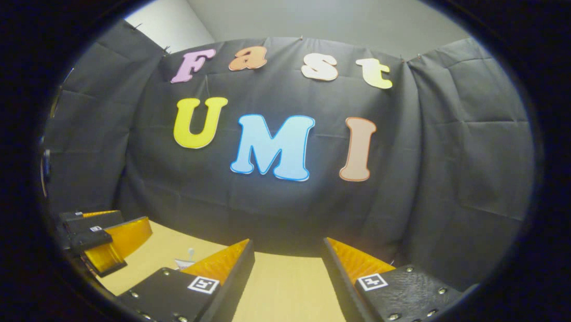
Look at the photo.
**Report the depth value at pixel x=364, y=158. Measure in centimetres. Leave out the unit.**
69.5

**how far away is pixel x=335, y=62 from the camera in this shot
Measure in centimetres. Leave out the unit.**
78.9

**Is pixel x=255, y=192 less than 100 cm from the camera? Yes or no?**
yes

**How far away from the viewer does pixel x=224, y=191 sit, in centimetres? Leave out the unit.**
71.5

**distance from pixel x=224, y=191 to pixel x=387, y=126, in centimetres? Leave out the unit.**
87.8

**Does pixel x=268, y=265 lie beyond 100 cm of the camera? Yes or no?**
no

